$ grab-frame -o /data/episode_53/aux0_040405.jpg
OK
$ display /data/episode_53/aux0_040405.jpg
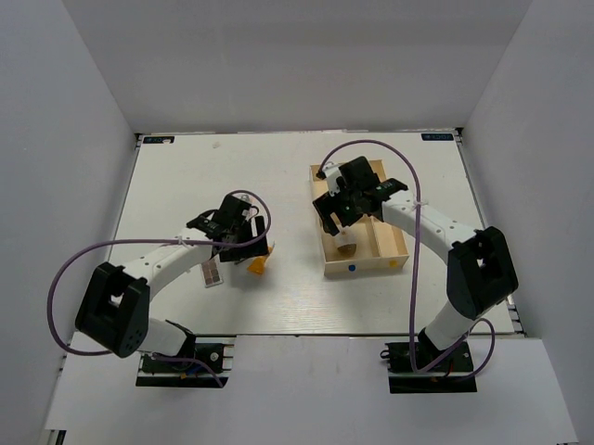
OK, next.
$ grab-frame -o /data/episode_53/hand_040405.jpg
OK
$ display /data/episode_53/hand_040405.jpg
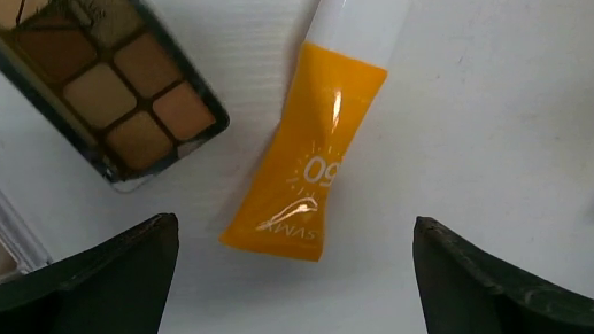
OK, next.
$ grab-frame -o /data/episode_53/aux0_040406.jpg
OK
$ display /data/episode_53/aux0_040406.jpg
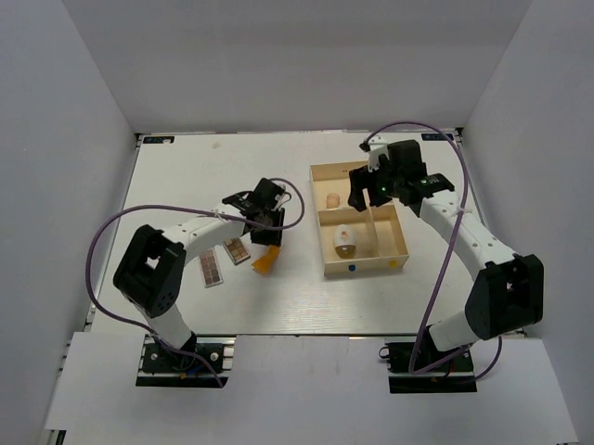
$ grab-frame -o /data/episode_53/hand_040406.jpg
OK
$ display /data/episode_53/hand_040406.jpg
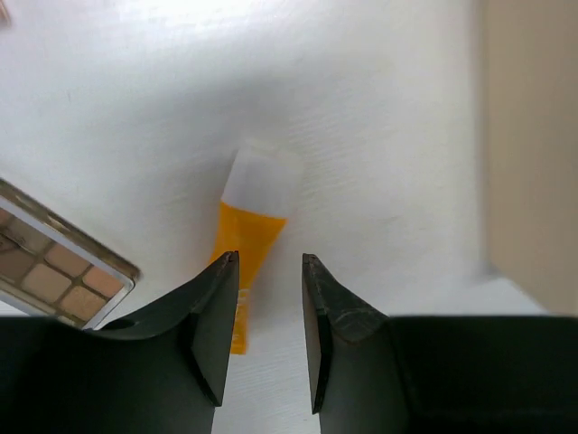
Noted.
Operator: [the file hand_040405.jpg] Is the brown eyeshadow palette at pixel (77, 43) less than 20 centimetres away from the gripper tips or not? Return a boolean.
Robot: true
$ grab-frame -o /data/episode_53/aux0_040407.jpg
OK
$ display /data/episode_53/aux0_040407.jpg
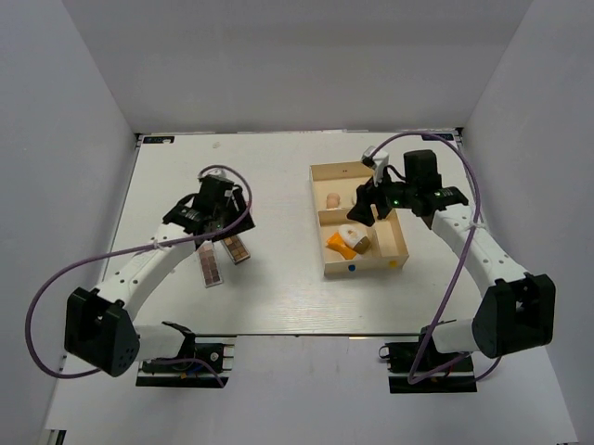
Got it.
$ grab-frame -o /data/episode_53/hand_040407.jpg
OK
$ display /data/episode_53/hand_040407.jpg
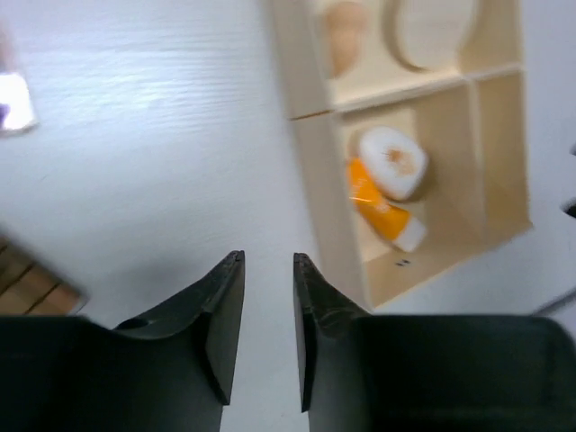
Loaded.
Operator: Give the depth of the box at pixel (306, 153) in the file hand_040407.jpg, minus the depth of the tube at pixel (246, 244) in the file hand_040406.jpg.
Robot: 12.4 centimetres
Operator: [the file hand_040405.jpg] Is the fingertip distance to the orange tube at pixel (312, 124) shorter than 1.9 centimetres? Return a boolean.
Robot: false
